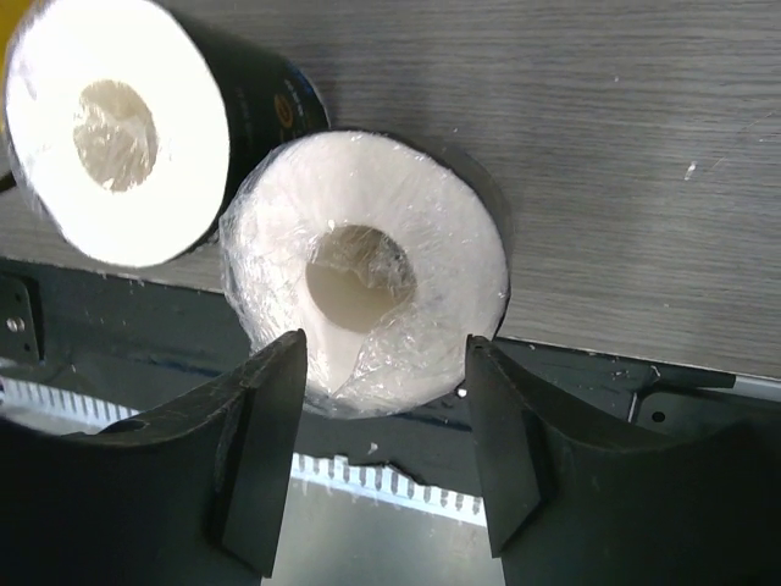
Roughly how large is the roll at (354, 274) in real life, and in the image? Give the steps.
Actual size ≈ 9.7 cm
Endpoints: (223, 274), (508, 274)
Size in pixels = 508 − 223 = 285 px
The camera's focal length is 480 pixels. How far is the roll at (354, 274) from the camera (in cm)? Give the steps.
Distance = focal length × actual size ÷ size in pixels = 480 × 9.7 ÷ 285 = 16.3 cm
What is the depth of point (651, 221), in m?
0.23
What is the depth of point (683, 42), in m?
0.21
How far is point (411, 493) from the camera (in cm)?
31.0
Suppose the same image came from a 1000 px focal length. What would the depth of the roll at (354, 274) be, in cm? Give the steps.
Distance = focal length × actual size ÷ size in pixels = 1000 × 9.7 ÷ 285 = 34.0 cm
